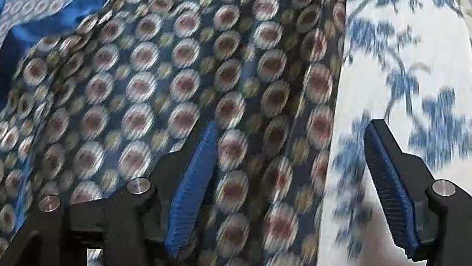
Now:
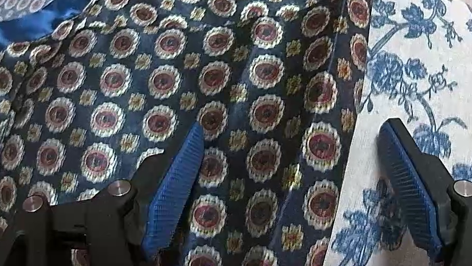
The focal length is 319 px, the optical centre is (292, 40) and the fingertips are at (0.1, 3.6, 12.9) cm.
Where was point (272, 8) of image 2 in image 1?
out of view
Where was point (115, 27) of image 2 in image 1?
[139, 15]
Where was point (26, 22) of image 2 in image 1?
[49, 21]
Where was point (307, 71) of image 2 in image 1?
[300, 32]
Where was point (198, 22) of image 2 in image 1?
[208, 6]
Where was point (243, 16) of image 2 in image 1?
out of view
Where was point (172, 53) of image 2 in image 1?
[190, 29]
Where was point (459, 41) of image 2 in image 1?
[421, 7]
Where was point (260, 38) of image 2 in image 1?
[260, 12]
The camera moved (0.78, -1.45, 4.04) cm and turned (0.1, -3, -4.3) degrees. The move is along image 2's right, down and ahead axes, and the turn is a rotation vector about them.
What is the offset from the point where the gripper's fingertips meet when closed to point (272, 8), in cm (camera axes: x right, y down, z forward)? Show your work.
In image 1: out of view, so can't triangulate
Estimated depth ≈ 14.7 cm
Right of the camera = (x - centre x) × depth / focal length = (272 - 292) × 14.7 / 319 = -0.9 cm
Down from the camera = (y - centre y) × depth / focal length = (8 - 40) × 14.7 / 319 = -1.5 cm
Offset = (right, down, depth) - fingertips = (-0.9, -1.5, 14.7) - (0.1, 3.6, 12.9) = (-1.0, -5.1, 1.8) cm
Would the fingertips close on that exact spot? no
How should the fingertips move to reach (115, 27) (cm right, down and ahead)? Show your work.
In image 1: (139, 15)
Lens distortion: too large to triangulate
Estimated depth ≈ 14.1 cm
Right of the camera ≈ -8.8 cm
Down from the camera ≈ -0.6 cm
Offset = (right, down, depth) - fingertips = (-8.8, -0.6, 14.1) - (0.1, 3.6, 12.9) = (-8.9, -4.2, 1.2) cm
Would the fingertips close on that exact spot? no
